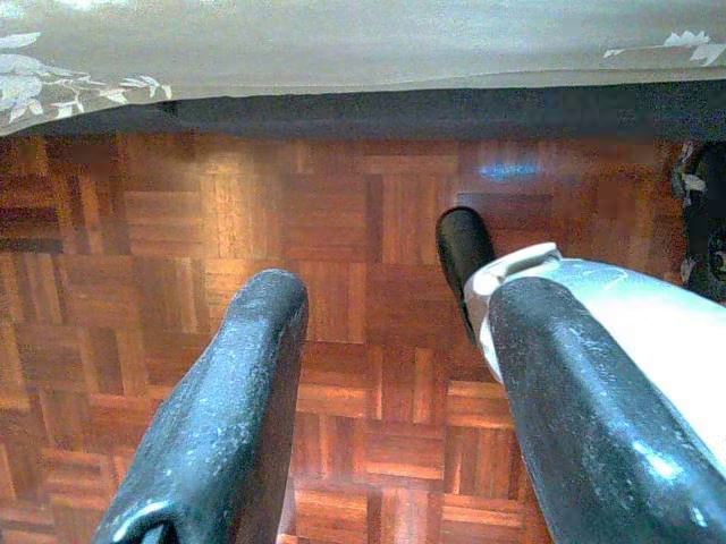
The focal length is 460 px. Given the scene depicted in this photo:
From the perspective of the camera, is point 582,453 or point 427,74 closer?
point 582,453

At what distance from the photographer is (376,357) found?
0.712 metres

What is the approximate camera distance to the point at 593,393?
2.52 inches

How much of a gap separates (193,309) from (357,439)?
13.46 inches

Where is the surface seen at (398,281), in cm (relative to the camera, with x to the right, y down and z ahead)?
(4.7, 2.3, 68.0)

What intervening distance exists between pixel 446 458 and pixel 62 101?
68.5 centimetres

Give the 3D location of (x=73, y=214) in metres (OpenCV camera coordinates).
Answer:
(-0.477, -0.083, 0.739)

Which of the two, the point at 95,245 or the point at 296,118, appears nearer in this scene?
the point at 296,118

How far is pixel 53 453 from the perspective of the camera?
859 millimetres

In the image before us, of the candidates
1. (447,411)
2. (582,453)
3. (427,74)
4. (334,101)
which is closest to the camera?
(582,453)

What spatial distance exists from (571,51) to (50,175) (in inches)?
30.58

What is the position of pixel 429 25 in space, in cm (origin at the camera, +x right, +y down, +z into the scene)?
(3.3, -12.8, 24.3)

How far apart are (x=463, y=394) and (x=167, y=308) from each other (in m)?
0.496

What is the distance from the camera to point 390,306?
2.262 feet

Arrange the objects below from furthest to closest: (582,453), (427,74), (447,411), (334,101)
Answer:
(447,411) > (334,101) > (427,74) > (582,453)

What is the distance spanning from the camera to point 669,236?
610 millimetres

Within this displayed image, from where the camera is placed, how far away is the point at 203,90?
36.7cm

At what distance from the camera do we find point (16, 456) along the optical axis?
877 mm

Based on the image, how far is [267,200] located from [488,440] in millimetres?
504

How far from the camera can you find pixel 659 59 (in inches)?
11.17

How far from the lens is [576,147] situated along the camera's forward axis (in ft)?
1.982

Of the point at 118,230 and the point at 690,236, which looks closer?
the point at 690,236

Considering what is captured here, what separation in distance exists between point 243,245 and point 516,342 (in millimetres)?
659
